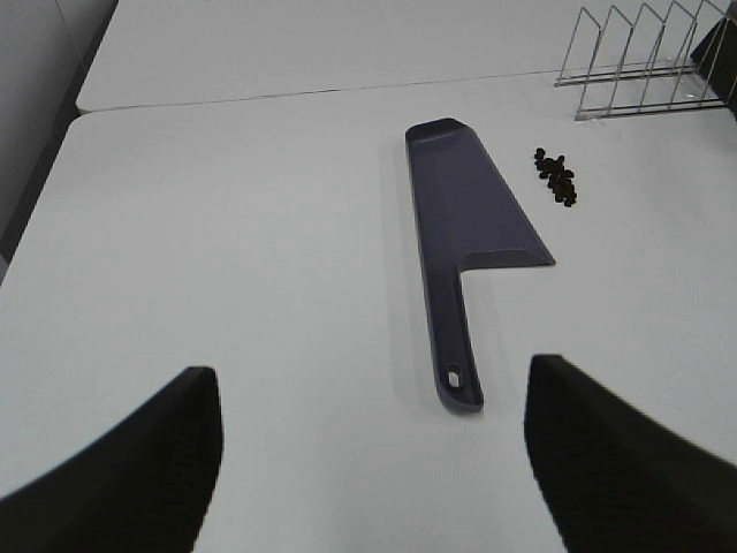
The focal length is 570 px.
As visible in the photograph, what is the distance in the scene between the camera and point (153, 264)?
51.8cm

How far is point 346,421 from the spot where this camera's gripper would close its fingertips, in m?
0.300

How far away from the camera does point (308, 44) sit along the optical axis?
779 millimetres

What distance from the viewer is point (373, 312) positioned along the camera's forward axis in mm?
472

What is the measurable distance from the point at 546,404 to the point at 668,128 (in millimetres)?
617

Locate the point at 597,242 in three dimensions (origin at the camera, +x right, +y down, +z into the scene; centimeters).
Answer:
(20.7, -0.8, 51.4)

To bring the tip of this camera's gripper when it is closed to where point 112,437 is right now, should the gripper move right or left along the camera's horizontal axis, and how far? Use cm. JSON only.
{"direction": "left", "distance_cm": 3.9}

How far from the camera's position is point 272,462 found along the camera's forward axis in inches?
15.32

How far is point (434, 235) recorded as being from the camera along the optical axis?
522 mm

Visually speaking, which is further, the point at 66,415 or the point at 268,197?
the point at 268,197

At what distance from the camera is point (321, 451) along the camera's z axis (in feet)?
1.290

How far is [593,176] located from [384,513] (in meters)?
0.388

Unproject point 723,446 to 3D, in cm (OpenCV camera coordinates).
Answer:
(24.0, 13.1, 38.4)

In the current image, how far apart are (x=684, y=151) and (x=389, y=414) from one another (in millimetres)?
427

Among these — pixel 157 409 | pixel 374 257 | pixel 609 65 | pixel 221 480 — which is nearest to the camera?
pixel 157 409

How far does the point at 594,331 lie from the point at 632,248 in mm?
104

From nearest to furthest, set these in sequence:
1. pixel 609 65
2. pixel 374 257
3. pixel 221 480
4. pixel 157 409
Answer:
pixel 157 409
pixel 221 480
pixel 374 257
pixel 609 65

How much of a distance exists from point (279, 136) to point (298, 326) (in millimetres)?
263

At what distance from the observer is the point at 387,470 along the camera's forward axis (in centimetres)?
38.2

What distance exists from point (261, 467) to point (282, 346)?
3.78 inches

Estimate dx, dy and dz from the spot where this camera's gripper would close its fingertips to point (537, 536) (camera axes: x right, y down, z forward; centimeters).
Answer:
(10.4, 14.2, 23.0)

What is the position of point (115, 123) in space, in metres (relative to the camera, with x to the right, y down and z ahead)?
(-0.292, -0.149, 0.668)

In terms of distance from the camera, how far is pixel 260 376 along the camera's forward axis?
1.426 ft

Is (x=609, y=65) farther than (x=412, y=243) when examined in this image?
Yes

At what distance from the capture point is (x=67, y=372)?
0.445 metres

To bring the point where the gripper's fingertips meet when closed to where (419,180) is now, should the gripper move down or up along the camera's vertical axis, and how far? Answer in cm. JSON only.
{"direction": "up", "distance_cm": 10.4}

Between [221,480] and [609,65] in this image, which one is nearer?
[221,480]
